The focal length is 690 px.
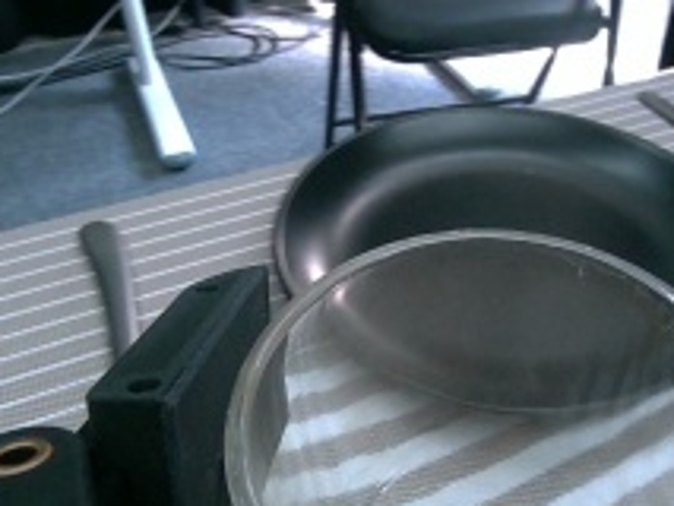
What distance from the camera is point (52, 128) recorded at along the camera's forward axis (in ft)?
5.37

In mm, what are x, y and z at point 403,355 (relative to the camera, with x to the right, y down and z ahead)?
(11, 17, 109)

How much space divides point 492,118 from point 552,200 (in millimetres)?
59

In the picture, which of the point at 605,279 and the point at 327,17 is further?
the point at 327,17

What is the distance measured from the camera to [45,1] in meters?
1.89

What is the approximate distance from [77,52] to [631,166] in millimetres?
1807

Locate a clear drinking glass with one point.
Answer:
[504,450]

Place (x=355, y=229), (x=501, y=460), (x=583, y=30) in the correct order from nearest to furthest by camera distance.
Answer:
1. (x=501, y=460)
2. (x=355, y=229)
3. (x=583, y=30)

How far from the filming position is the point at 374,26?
3.159 feet

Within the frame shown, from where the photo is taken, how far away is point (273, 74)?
5.870ft

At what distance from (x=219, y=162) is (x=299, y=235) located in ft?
4.02

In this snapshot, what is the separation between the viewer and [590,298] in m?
0.10

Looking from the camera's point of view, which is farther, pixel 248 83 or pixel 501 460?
pixel 248 83

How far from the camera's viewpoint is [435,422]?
4.72 inches

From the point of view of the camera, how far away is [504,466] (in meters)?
0.12

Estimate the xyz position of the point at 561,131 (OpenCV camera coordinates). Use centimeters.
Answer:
(11.9, -6.4, 35.6)

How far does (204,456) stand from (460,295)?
4.7 cm

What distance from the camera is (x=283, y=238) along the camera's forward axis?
30.1 centimetres
